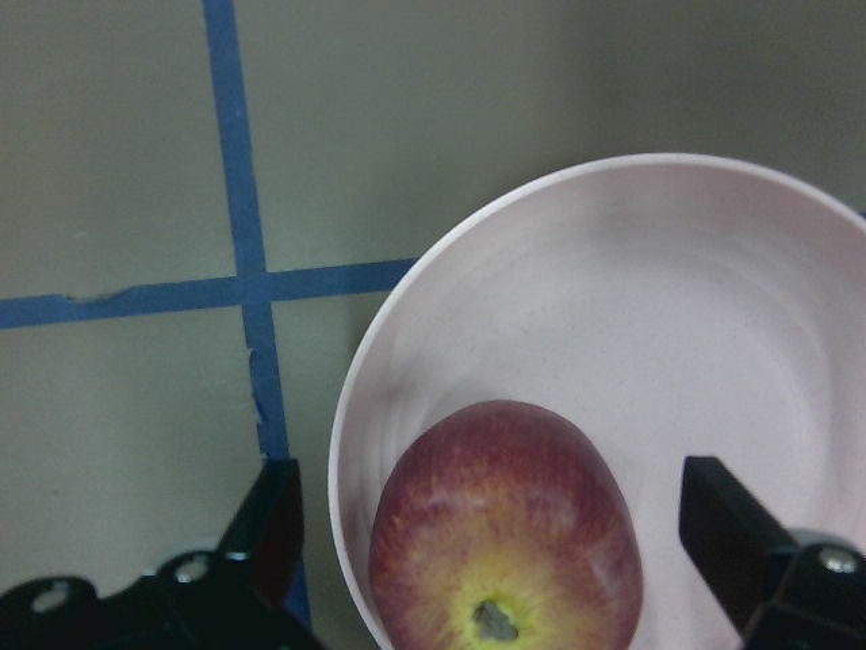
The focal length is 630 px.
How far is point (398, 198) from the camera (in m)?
0.207
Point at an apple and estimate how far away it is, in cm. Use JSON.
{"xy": [504, 547], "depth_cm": 14.5}
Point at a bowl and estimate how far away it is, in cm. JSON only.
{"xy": [666, 298], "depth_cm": 20.8}
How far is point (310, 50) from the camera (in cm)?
20.1
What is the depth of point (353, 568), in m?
0.191
